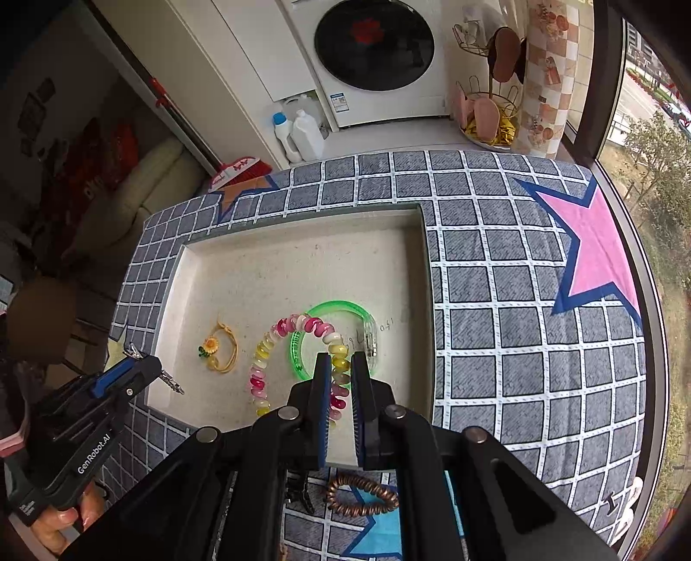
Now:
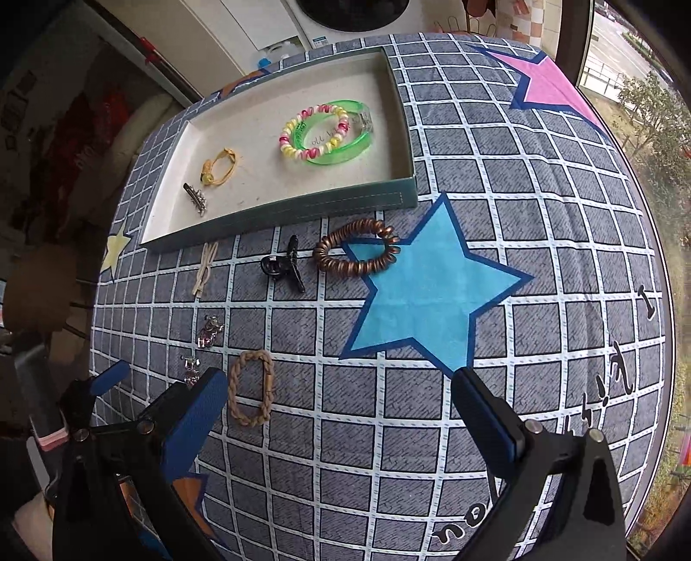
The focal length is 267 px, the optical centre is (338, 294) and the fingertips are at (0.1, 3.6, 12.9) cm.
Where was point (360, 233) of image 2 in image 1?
[367, 491]
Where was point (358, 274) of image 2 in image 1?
[361, 514]
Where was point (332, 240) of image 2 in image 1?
[340, 482]
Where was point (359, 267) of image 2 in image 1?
[363, 511]
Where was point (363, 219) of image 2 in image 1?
[370, 481]
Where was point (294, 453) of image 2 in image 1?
out of view
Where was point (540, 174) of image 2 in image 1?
[554, 418]
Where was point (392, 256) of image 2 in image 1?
[390, 509]
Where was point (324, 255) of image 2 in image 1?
[333, 493]
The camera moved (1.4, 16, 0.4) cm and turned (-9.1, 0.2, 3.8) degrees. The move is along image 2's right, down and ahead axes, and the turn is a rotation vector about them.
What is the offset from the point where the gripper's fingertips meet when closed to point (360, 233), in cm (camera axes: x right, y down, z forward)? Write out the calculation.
Match in image 1: (367, 491)
Lens distortion: too large to triangulate
Depth by eye: about 17.6 cm
Right of the camera = (x - centre x) * depth / focal length = (360 - 338) * 17.6 / 267 = 1.5 cm
Down from the camera = (y - centre y) * depth / focal length = (233 - 294) * 17.6 / 267 = -4.0 cm
Offset = (right, down, depth) - fingertips = (1.5, -4.0, 17.6) - (0.1, 3.6, 12.9) = (1.4, -7.6, 4.7) cm
If I closed now, would that point be between the fingertips? no
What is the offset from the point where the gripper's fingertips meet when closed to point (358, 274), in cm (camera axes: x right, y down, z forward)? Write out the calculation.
Match in image 1: (361, 514)
Lens distortion: too large to triangulate
Depth by eye: about 17.6 cm
Right of the camera = (x - centre x) * depth / focal length = (358 - 338) * 17.6 / 267 = 1.3 cm
Down from the camera = (y - centre y) * depth / focal length = (274 - 294) * 17.6 / 267 = -1.3 cm
Offset = (right, down, depth) - fingertips = (1.3, -1.3, 17.6) - (0.1, 3.6, 12.9) = (1.2, -4.9, 4.7) cm
If I closed now, would that point be between the fingertips? no
